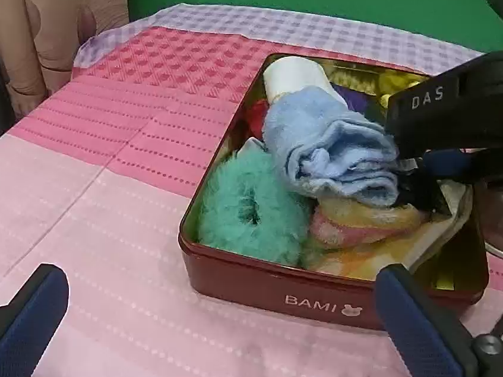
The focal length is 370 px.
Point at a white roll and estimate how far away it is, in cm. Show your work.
Location: (292, 79)
Endpoints: (263, 81), (328, 78)
Apparent size = √((328 − 263)² + (81 − 78)²) = 65 px
Real size ≈ 5.4 cm
Depth = focal length × real size ÷ apparent size = 370 × 5.4 ÷ 65 = 30.7 cm
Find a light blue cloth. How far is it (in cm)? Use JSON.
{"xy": [328, 151], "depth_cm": 17.4}
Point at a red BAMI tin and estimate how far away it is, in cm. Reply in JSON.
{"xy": [271, 284], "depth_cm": 18.0}
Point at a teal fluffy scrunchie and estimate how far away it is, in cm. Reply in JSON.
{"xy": [254, 212], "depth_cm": 21.7}
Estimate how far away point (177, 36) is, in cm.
51.1
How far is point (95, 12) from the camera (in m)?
0.60
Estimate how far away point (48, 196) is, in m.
0.28
